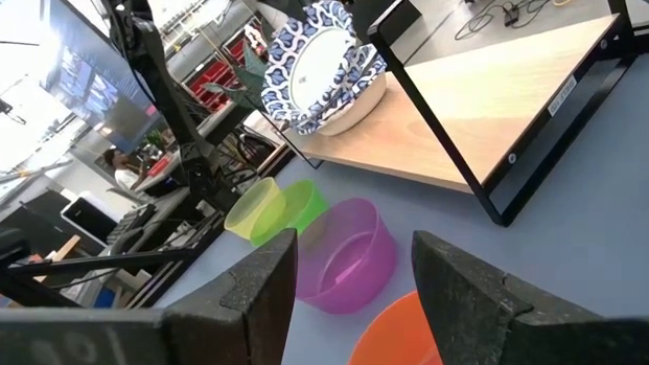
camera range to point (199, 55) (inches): 158
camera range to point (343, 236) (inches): 15
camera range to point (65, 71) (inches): 43
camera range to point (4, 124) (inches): 123
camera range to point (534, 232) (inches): 9
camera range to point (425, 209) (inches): 13
